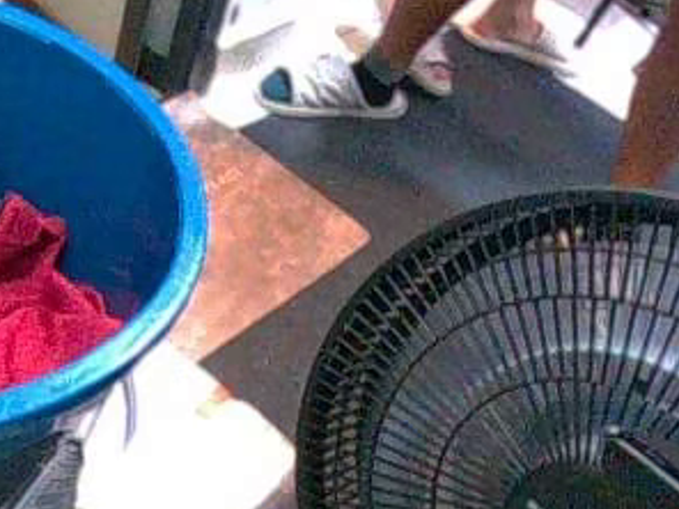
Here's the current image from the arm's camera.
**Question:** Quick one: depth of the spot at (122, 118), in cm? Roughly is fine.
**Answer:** 52 cm, roughly.

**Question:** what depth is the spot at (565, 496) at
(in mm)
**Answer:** 466 mm, roughly.

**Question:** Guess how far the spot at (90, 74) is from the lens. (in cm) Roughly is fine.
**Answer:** The spot at (90, 74) sits about 53 cm away.

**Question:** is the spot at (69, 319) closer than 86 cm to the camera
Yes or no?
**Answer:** Yes.

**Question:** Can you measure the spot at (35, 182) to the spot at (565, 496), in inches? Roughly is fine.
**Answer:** Around 14 in, point to point.

